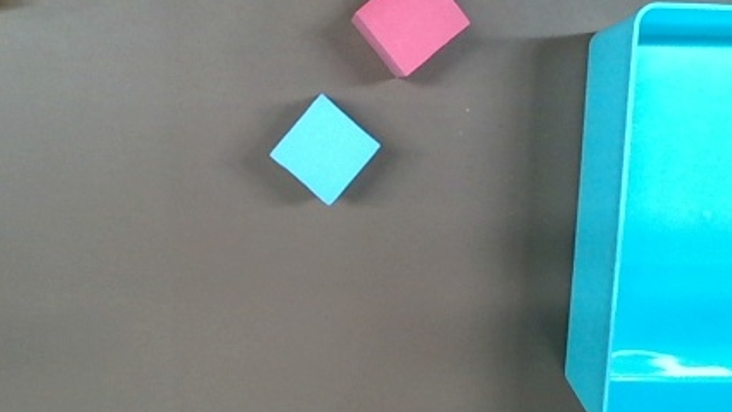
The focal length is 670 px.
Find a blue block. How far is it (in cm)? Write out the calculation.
Position in the image: (326, 149)
Edges: (294, 123), (356, 175)
Size in the image = sqrt((356 - 294)^2 + (175 - 123)^2) = 81 px
Physical size: about 5.9 cm
Depth = focal length * physical size / size in the image = 670 * 5.9 / 81 = 48.8 cm
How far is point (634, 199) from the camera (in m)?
0.557
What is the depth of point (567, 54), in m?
0.541
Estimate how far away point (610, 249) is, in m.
0.473
